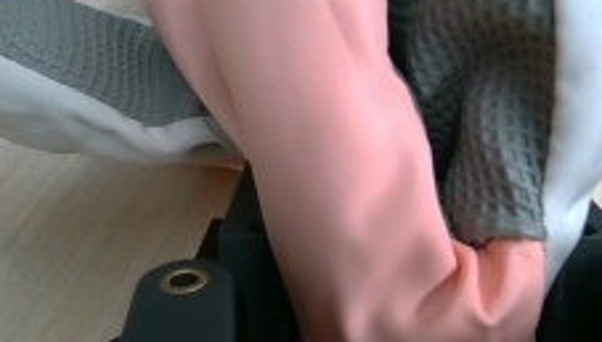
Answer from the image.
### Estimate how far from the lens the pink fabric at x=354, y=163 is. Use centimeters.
Around 6.5 centimeters

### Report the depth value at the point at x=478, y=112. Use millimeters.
Around 68 millimeters

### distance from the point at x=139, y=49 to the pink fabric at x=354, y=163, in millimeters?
Around 42 millimeters

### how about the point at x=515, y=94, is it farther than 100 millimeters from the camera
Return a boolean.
False

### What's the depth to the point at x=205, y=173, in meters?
Around 0.147 meters

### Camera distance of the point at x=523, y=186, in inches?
Around 2.6 inches

